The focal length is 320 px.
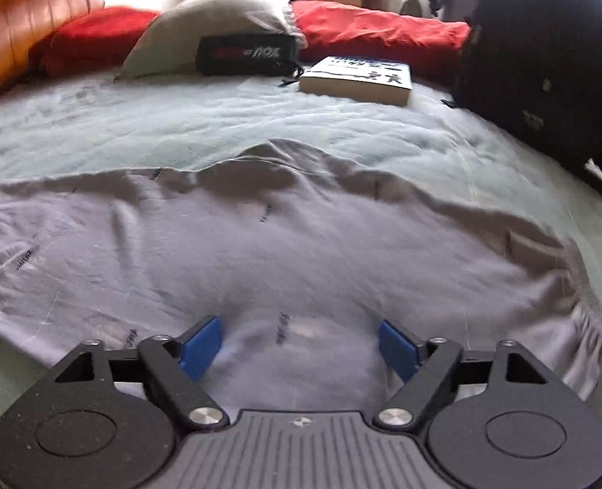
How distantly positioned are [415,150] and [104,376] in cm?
34.0

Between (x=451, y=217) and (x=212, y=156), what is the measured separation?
21.5 centimetres

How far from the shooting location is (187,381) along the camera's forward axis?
7.0 cm

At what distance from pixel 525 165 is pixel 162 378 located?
0.47m

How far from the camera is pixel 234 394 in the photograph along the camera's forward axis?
0.429ft

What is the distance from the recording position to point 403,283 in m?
0.18

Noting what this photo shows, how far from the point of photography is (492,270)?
19.0 cm

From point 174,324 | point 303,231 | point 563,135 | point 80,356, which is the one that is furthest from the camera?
point 563,135

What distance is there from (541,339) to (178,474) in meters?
0.20

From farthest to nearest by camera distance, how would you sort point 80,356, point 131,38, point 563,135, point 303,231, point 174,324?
point 131,38, point 563,135, point 303,231, point 174,324, point 80,356

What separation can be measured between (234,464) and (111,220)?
0.22 meters

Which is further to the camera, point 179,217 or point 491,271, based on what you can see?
point 179,217

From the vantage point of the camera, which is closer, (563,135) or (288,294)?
(288,294)

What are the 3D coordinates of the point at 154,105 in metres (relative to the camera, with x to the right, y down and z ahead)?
(-0.228, -0.218, 0.433)

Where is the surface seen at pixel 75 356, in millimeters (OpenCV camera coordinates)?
(-66, 33, 73)

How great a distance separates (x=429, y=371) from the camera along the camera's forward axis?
0.246ft

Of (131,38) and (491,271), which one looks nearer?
(491,271)

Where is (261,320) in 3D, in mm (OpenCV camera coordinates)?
(-20, 38, 159)

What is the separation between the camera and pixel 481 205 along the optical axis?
0.22 metres

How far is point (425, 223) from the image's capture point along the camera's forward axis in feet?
0.71

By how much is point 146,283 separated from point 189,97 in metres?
0.39

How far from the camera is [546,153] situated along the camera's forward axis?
0.42 m

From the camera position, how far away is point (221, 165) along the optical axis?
24.9 centimetres
